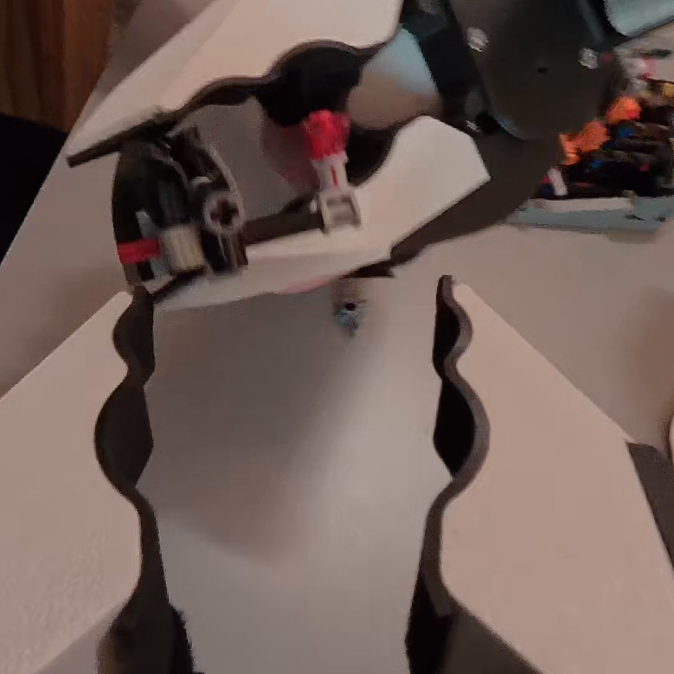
The distance from the surface at [351, 292] to the surface at [52, 22] is 50.3 centimetres.
Relative to the camera, the surface at [351, 292] sits at a depth of 31.7 centimetres.
The estimated depth of the surface at [81, 248] from the camera is 28.2 centimetres.
Looking at the surface at [52, 22] and the surface at [446, 644], the one further back is the surface at [52, 22].
The direct distance between the surface at [24, 189] and the surface at [630, 272] works out to 33.0 centimetres.
